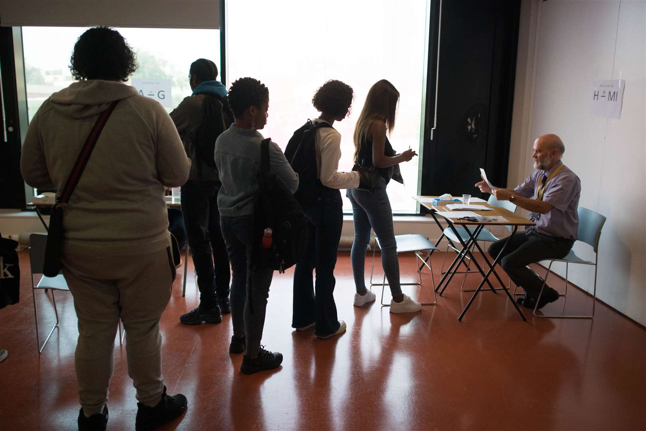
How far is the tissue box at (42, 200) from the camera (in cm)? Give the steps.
Edge pixels: (31, 199), (55, 198)
True span ≈ 16.9 cm
Span in pixels = √((55 − 31)² + (199 − 198)²) = 24 px
Focal length ≈ 500 px
Distance from the camera = focal length × true span / span in pixels = 500 × 16.9 / 24 = 352.1 cm
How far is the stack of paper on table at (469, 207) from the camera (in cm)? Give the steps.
Edge pixels: (447, 206), (490, 207)
True span ≈ 30.8 cm
Span in pixels = √((490 − 447)² + (207 − 206)²) = 43 px
Distance from the camera = focal length × true span / span in pixels = 500 × 30.8 / 43 = 358.1 cm
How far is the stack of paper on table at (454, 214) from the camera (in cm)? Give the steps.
Edge pixels: (439, 214), (478, 214)
True span ≈ 26.0 cm
Span in pixels = 478 − 439 = 39 px
Distance from the camera = focal length × true span / span in pixels = 500 × 26.0 / 39 = 333.3 cm
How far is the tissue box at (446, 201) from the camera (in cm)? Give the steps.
Edge pixels: (432, 201), (461, 201)
True span ≈ 22.2 cm
Span in pixels = 461 − 432 = 29 px
Distance from the camera = focal length × true span / span in pixels = 500 × 22.2 / 29 = 382.8 cm
